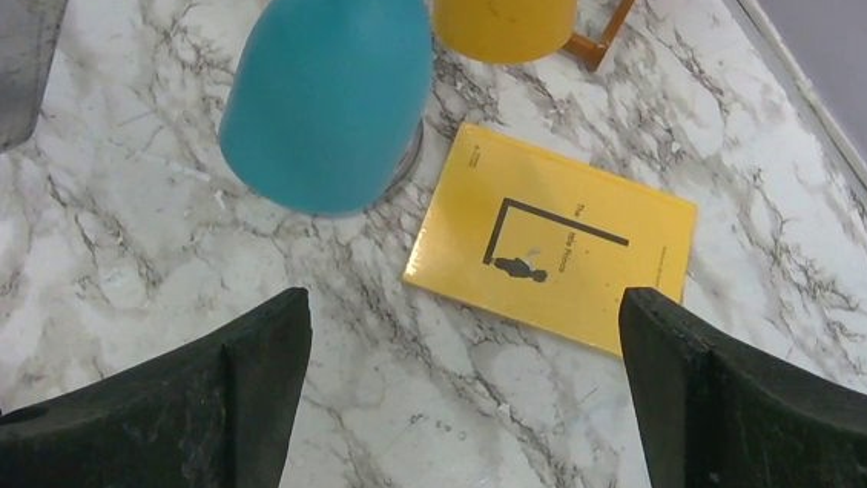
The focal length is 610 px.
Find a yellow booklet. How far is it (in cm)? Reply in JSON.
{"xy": [537, 237], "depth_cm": 48.7}
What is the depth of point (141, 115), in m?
0.488
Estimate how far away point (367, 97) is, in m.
0.234
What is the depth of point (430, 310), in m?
0.468
